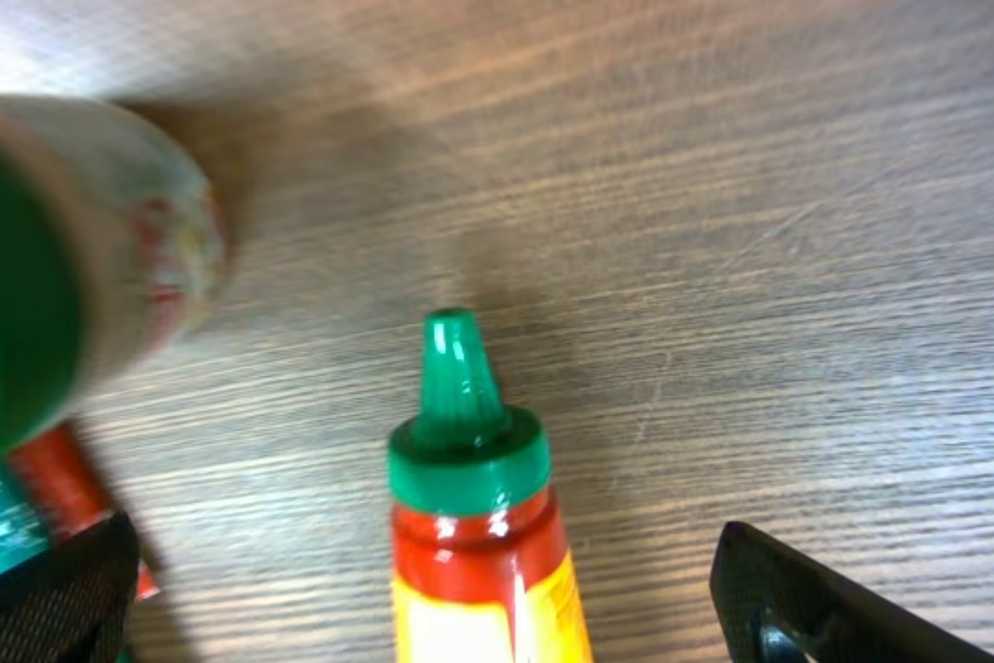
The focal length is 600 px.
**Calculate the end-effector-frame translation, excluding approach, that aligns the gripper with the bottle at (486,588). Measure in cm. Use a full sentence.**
The alignment correction needed for the bottle at (486,588) in the tool frame is 1.4 centimetres to the right and 3.5 centimetres down.

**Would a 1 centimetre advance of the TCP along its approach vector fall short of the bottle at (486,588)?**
yes

